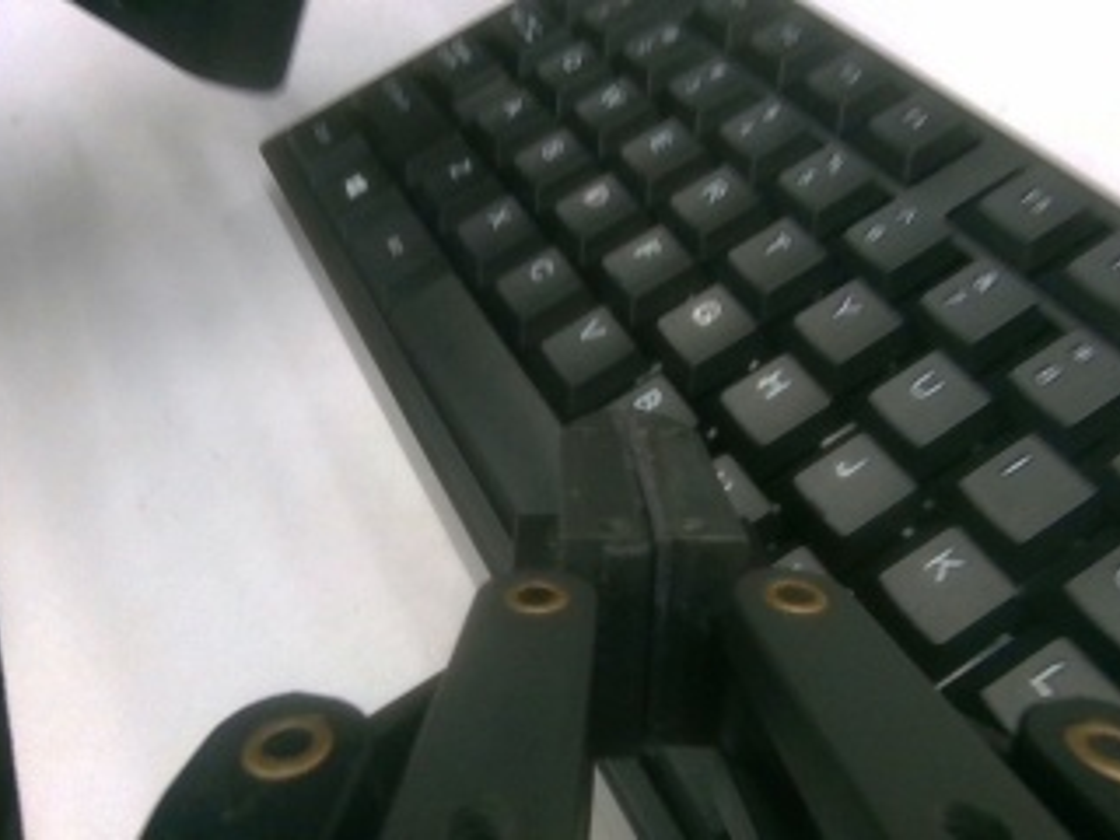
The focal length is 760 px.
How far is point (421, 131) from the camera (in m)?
0.180
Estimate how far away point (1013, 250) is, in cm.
13.2
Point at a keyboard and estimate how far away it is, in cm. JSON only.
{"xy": [652, 208], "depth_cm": 15.7}
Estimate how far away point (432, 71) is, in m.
0.191
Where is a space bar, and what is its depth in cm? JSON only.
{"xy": [502, 425], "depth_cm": 13.7}
